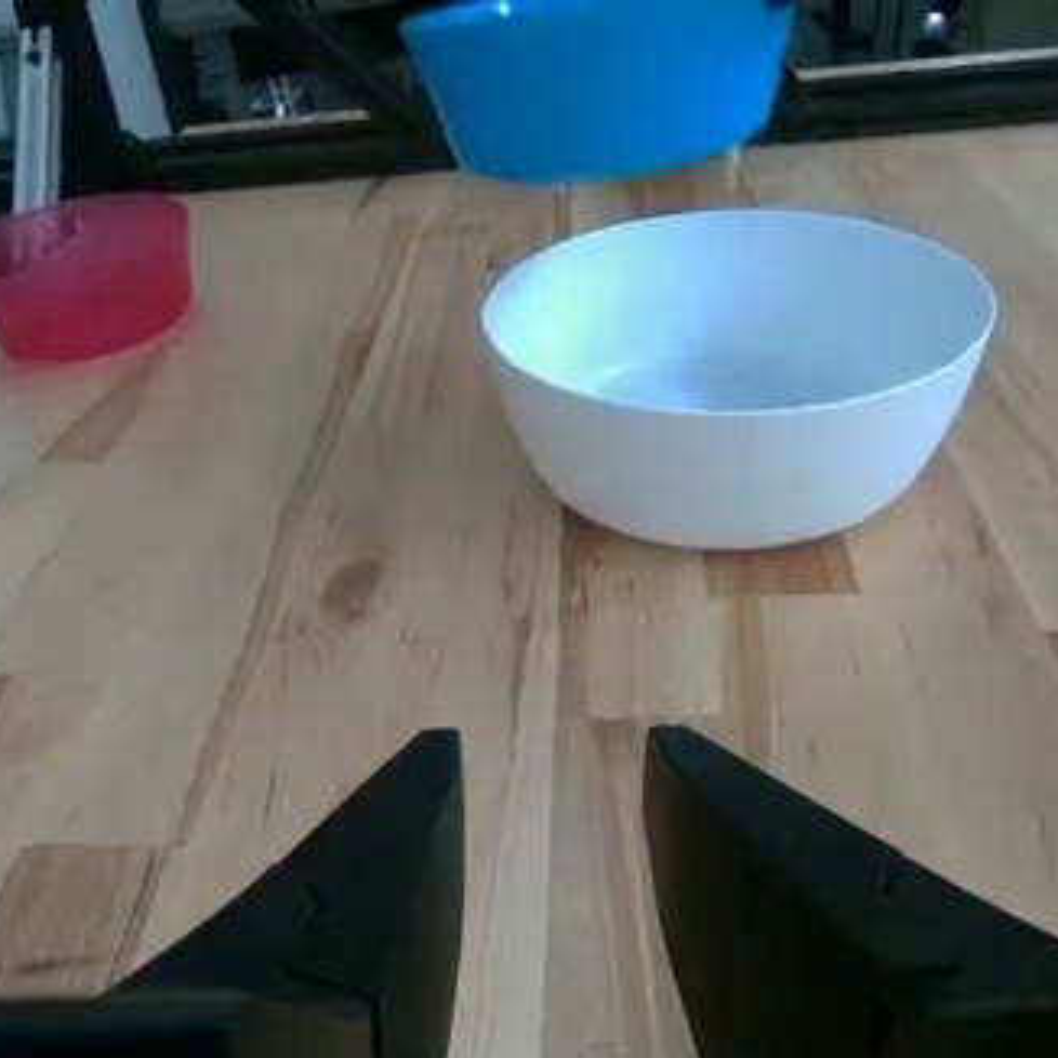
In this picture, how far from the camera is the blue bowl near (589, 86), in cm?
About 28.2 centimetres
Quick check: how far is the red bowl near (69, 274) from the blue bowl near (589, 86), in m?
About 0.295 metres
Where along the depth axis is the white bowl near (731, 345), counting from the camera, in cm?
About 40.2 centimetres
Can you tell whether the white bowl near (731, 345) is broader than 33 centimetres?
No
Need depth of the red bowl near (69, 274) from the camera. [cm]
About 48.4 centimetres
